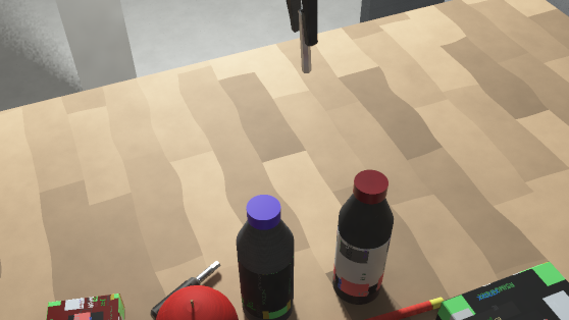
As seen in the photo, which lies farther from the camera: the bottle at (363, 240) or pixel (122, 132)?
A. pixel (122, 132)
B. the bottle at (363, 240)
A
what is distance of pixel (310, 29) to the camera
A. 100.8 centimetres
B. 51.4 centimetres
B
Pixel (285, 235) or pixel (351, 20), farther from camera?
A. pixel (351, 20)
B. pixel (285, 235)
A
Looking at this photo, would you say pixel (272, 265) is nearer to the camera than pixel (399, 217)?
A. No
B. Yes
B
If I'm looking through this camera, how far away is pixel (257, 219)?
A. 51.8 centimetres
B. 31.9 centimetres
A
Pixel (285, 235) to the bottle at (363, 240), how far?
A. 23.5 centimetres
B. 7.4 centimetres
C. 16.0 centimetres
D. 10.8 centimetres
B
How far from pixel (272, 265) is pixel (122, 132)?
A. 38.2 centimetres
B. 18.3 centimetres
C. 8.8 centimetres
A
